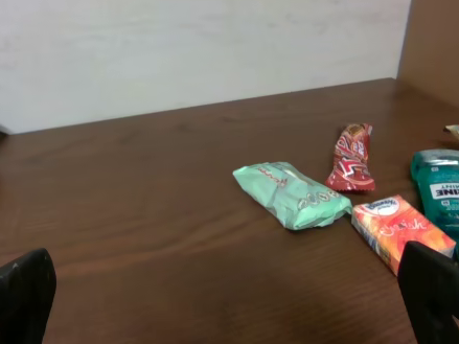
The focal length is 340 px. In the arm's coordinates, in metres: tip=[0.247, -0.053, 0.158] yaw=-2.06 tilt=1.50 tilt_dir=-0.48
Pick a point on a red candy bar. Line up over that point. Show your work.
Red candy bar: pixel (350, 178)
Going straight down, the gripper lands: below the picture
Error right in the picture ≈ 0.131 m
Error up in the picture ≈ 0.248 m
Picture right, in the arm's axes = (cos(yaw), sin(yaw)) = (cos(-2.06), sin(-2.06)) = (-0.470, -0.883)
Picture up, in the arm's axes = (-sin(yaw), cos(yaw)) = (0.883, -0.470)
Move = error right × picture right + error up × picture up = 0.131 × (-0.470, -0.883) + 0.248 × (0.883, -0.470) = (0.157, -0.232) m
Target = tip + move = (0.247, -0.053) + (0.157, -0.232) = (0.404, -0.285) m
Distance to move = √(0.157² + (-0.232)²) = 0.280 m
Lined up before the move (within 0.02 m)? 0.280 ≥ 0.02, so no
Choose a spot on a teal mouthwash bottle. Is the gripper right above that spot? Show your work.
Teal mouthwash bottle: pixel (452, 176)
Going straight down, the gripper lands: below the picture
Error right in the picture ≈ 0.226 m
Error up in the picture ≈ 0.228 m
Picture right, in the arm's axes = (cos(yaw), sin(yaw)) = (cos(-2.06), sin(-2.06)) = (-0.470, -0.883)
Picture up, in the arm's axes = (-sin(yaw), cos(yaw)) = (0.883, -0.470)
Move = error right × picture right + error up × picture up = 0.226 × (-0.470, -0.883) + 0.228 × (0.883, -0.470) = (0.095, -0.307) m
Target = tip + move = (0.247, -0.053) + (0.095, -0.307) = (0.342, -0.360) m
Distance to move = √(0.095² + (-0.307)²) = 0.321 m
Lined up (within 0.02 m)? 0.321 ≥ 0.02, so no
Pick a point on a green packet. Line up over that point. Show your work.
Green packet: pixel (303, 203)
Going straight down, the gripper lands: below the picture
Error right in the picture ≈ 0.068 m
Error up in the picture ≈ 0.197 m
Picture right, in the arm's axes = (cos(yaw), sin(yaw)) = (cos(-2.06), sin(-2.06)) = (-0.470, -0.883)
Picture up, in the arm's axes = (-sin(yaw), cos(yaw)) = (0.883, -0.470)
Move = error right × picture right + error up × picture up = 0.068 × (-0.470, -0.883) + 0.197 × (0.883, -0.470) = (0.142, -0.153) m
Target = tip + move = (0.247, -0.053) + (0.142, -0.153) = (0.389, -0.206) m
Distance to move = √(0.142² + (-0.153)²) = 0.209 m
Lined up before the move (within 0.02 m)? 0.209 ≥ 0.02, so no
